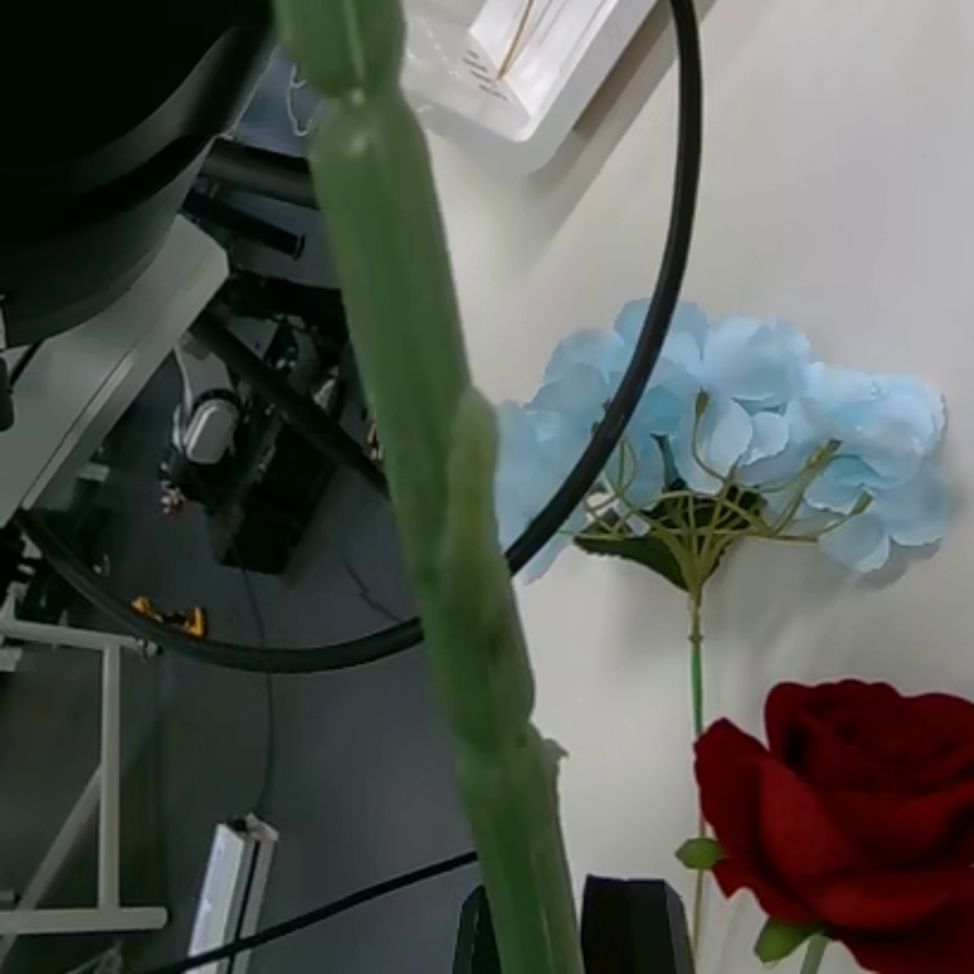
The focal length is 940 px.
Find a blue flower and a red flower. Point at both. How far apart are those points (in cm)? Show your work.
Blue flower: at (734, 429), depth ~ 31.6 cm
Red flower: at (877, 822), depth ~ 24.0 cm
Difference across the image ~ 10.5 cm
Depth difference = 31.6 - 24.0 = 7.6 cm
Distance = sqrt(difference across the image**2 + depth difference**2) = sqrt(10.5**2 + 7.6**2) = 13.0 cm
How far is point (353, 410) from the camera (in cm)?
226.6
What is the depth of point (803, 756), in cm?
26.3
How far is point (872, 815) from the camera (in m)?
0.241
